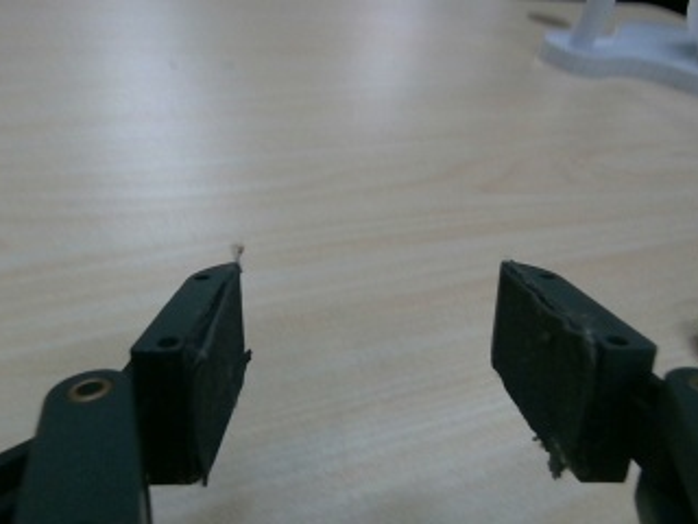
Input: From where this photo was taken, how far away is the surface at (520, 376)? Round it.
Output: It's roughly 9 centimetres from the lens.
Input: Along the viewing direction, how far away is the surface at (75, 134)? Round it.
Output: Roughly 20 centimetres from the viewpoint.
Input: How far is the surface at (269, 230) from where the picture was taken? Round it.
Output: 18 centimetres, roughly.
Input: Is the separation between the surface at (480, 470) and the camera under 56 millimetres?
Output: No
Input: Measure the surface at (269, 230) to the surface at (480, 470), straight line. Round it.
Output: Best guess: 11 centimetres.
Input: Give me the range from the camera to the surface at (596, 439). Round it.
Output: Its depth is about 7 centimetres.
